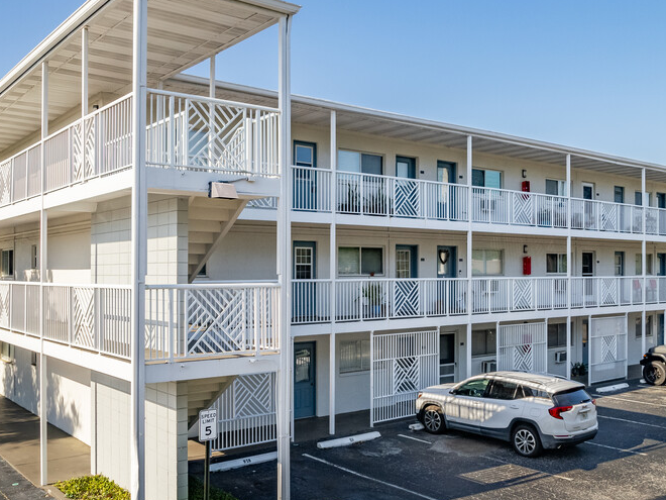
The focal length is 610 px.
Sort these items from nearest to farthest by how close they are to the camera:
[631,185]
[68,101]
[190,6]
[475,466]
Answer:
1. [190,6]
2. [475,466]
3. [68,101]
4. [631,185]

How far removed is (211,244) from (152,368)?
336cm

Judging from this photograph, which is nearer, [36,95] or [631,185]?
[36,95]

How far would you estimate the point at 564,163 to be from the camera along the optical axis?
22719 mm

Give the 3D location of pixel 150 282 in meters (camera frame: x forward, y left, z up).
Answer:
(10.74, 3.21, -0.57)

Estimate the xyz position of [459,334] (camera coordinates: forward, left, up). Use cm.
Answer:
(1924, -397, -267)

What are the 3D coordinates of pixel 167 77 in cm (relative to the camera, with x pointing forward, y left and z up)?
(1228, 331, 343)

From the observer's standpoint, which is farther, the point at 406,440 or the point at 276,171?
the point at 406,440

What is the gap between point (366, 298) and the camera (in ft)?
51.3

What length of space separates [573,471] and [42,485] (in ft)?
33.0

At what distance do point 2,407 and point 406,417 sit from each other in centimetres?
1151

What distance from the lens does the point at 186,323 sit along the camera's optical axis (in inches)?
332

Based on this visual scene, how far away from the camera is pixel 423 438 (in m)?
14.2

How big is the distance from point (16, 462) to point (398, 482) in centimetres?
775

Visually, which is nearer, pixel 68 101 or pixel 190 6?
pixel 190 6

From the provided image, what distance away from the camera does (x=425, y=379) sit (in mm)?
16508

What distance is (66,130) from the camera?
34.8ft

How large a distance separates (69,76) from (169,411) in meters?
7.39

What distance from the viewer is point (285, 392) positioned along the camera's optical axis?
371 inches

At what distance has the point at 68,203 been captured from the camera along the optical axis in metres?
10.4

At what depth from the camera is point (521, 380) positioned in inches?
519

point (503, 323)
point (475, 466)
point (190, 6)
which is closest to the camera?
point (190, 6)

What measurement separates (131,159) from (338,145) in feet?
28.9
